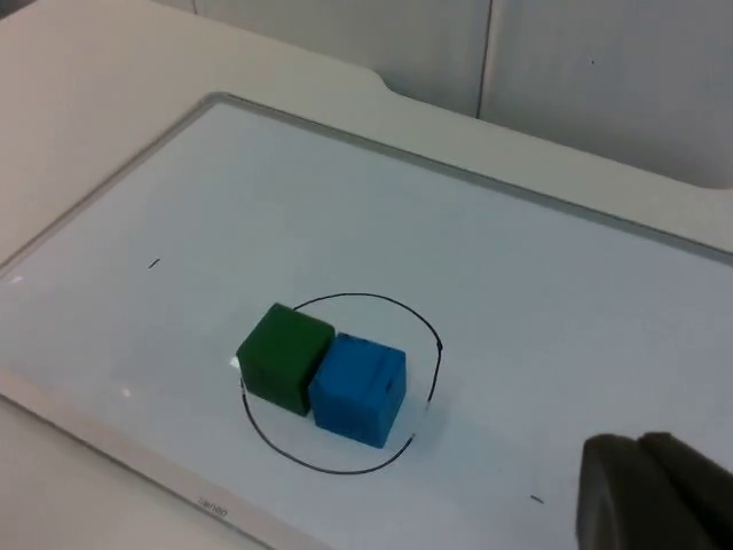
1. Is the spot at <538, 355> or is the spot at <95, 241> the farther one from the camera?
For the spot at <538, 355> versus the spot at <95, 241>, the deeper object is the spot at <95, 241>.
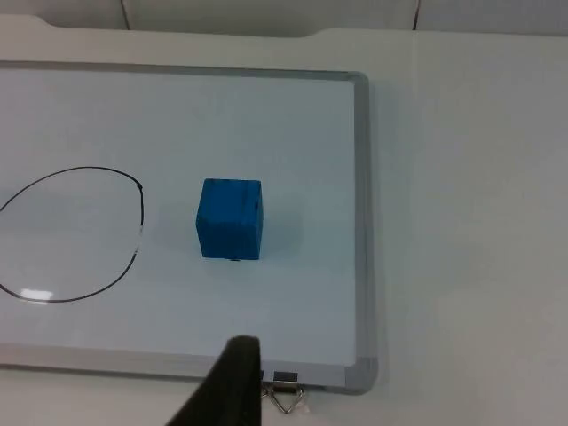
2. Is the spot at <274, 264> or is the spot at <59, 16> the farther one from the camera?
For the spot at <274, 264> versus the spot at <59, 16>, the deeper object is the spot at <59, 16>.
